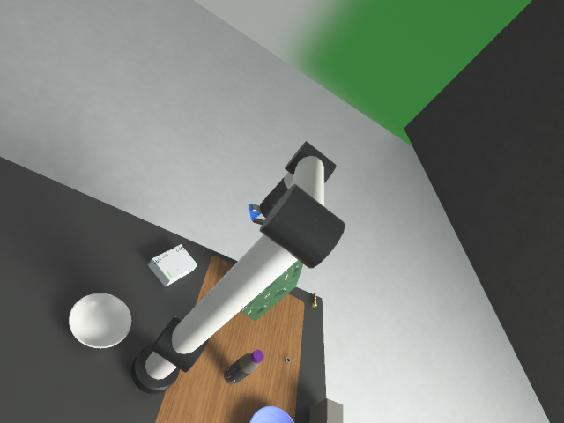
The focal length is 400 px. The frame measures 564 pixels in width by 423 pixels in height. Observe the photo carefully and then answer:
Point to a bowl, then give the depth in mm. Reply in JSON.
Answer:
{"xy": [100, 320], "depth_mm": 959}

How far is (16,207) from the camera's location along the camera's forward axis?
1020 millimetres

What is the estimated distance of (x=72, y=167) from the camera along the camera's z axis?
7.397ft

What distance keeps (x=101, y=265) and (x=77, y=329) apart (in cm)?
18.8

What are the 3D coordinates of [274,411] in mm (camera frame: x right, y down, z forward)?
(-20, 522, 1042)

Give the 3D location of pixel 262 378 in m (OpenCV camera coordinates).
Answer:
(-0.055, 0.465, 1.115)

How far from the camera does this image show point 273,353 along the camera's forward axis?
3.897 feet

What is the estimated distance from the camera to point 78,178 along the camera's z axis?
2.23 metres

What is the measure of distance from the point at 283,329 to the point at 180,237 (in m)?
0.44

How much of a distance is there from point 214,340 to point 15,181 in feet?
2.24

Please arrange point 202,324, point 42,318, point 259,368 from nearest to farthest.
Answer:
point 202,324
point 42,318
point 259,368

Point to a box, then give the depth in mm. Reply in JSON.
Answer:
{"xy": [172, 265], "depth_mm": 1135}

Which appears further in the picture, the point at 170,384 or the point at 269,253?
the point at 170,384

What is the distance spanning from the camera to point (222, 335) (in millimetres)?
1128

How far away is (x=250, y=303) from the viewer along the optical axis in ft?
3.88

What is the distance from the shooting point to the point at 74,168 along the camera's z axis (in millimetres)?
2258

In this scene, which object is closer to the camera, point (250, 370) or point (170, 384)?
point (170, 384)

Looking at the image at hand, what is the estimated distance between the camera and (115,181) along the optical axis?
93.36 inches

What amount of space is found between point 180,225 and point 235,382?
1.53 m

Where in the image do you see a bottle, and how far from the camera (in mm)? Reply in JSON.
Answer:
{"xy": [242, 367], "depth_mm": 995}
